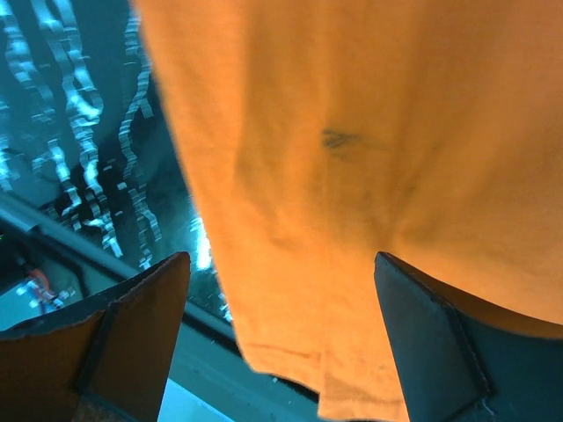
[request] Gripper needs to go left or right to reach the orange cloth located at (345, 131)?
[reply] Measured against the claw, the orange cloth located at (345, 131) lies right.
